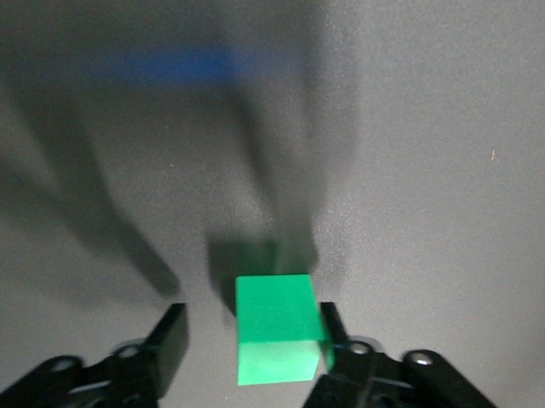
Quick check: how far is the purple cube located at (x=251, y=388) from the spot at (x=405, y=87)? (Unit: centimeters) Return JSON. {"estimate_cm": null}
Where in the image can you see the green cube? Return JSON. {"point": [275, 327]}
